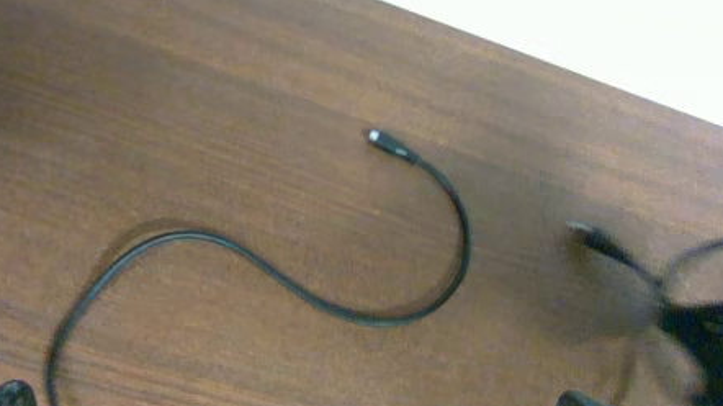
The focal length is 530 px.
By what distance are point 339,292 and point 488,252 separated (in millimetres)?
132

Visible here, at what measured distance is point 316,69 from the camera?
47.3cm

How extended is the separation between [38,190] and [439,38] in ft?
1.258

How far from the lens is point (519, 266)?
44.2 centimetres

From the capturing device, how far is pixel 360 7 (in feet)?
1.717

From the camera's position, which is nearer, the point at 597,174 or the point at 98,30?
the point at 98,30

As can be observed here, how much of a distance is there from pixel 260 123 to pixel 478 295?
220mm

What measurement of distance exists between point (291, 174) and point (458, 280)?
153 millimetres

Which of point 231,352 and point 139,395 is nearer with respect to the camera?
point 139,395

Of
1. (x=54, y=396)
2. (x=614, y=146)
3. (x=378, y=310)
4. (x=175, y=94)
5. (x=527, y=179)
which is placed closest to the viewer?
(x=54, y=396)

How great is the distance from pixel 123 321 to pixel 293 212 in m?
0.145

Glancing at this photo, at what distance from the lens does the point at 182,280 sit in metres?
0.353

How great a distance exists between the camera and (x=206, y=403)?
0.323 metres

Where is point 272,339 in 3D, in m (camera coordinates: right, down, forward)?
(-0.061, 0.093, 0.354)

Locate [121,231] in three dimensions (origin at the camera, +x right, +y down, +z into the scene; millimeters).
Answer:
(-168, 20, 356)

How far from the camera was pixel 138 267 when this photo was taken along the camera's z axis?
1.142 ft

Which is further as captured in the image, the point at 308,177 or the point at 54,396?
the point at 308,177

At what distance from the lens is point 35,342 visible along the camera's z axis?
307 mm

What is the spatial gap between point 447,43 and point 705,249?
30.3cm

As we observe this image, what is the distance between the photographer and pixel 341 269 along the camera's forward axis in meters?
0.393

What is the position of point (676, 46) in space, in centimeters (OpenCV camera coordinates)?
(28.9, -14.4, 52.8)

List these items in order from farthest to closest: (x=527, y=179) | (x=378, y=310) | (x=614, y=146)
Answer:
(x=614, y=146) > (x=527, y=179) > (x=378, y=310)

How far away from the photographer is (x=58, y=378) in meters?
0.302
